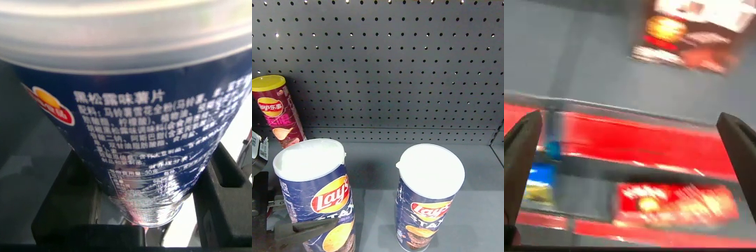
Which of the two, the red strip at x=672, y=147 or the surface at x=584, y=17, is further from the camera?
Answer:
the surface at x=584, y=17
Could you check which is nearer to the camera, the surface at x=665, y=116 or the surface at x=736, y=86?
Answer:
the surface at x=665, y=116
From where this photo was taken, how far away is the surface at x=715, y=87?
Answer:
218mm
